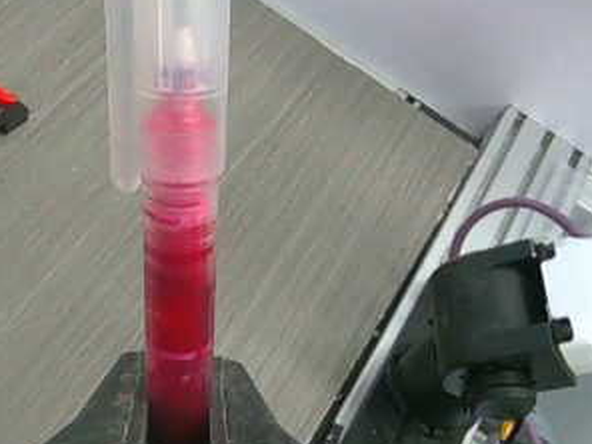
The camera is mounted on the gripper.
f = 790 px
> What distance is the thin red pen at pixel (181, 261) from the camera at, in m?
0.101 m
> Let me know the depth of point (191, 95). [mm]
93 mm
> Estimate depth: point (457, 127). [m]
0.738 m
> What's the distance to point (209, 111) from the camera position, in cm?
9.5 cm
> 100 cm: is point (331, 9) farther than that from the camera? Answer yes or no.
no
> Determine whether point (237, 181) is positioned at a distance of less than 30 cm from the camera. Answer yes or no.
no
